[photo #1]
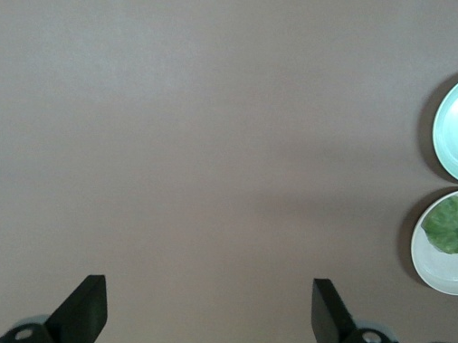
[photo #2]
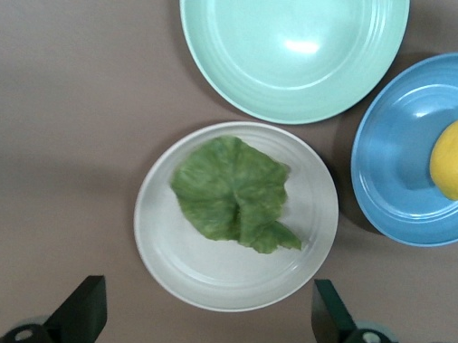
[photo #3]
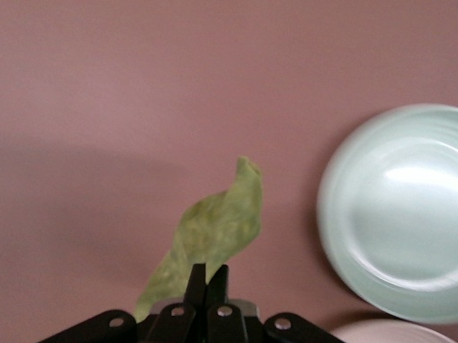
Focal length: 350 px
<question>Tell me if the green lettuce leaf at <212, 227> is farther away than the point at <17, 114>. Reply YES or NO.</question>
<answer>NO.</answer>
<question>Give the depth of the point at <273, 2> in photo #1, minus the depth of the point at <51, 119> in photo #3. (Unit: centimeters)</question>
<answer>18.5 centimetres.</answer>
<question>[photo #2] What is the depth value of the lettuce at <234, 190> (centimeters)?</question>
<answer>About 33.9 centimetres.</answer>
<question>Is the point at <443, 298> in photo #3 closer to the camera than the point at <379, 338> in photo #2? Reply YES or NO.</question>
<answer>NO.</answer>
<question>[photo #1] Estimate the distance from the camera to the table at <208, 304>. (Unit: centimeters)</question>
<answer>About 66.1 centimetres.</answer>
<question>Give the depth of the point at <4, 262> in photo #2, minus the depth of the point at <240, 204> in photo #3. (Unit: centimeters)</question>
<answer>17.7 centimetres.</answer>
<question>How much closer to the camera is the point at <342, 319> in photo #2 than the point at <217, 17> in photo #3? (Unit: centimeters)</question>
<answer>23.0 centimetres.</answer>
